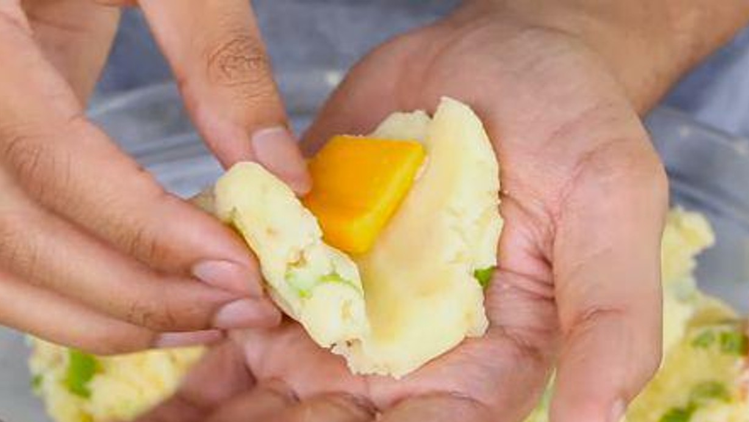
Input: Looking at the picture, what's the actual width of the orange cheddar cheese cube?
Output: 2.1 cm
